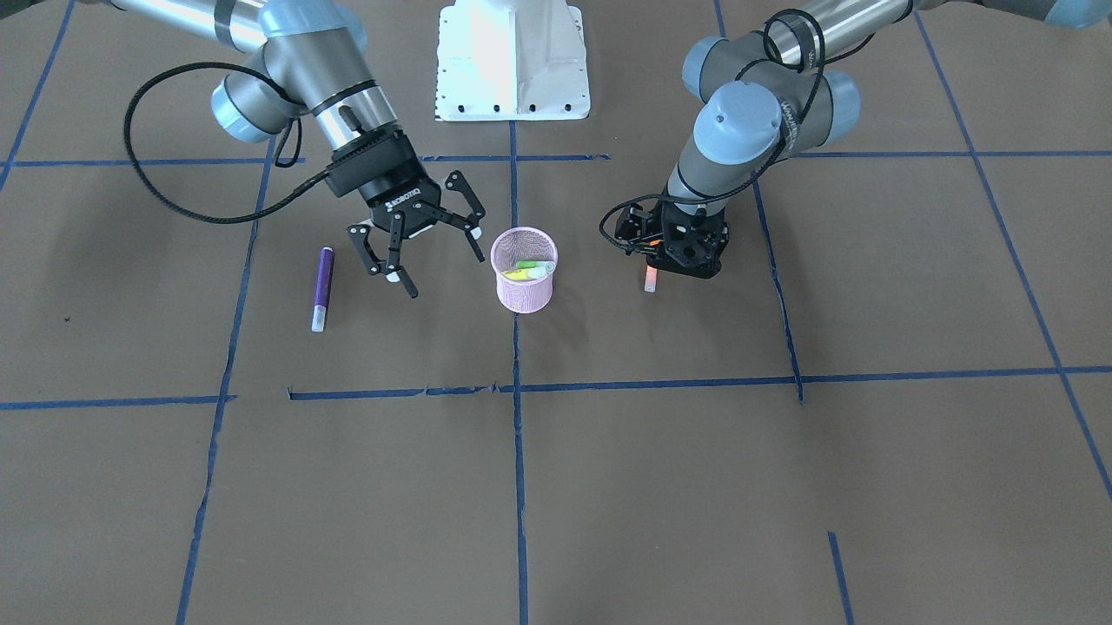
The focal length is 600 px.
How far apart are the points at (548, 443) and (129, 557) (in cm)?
52.9
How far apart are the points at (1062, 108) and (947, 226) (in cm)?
40.0
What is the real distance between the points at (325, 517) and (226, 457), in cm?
15.8
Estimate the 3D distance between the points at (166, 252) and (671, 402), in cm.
77.4
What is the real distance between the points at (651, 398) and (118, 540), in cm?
69.6
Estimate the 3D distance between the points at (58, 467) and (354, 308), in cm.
41.4
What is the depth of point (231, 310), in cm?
86.8
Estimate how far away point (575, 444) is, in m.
0.809
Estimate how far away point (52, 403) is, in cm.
80.4
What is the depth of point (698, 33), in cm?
112.9
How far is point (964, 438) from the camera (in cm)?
83.4
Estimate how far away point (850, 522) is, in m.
0.779
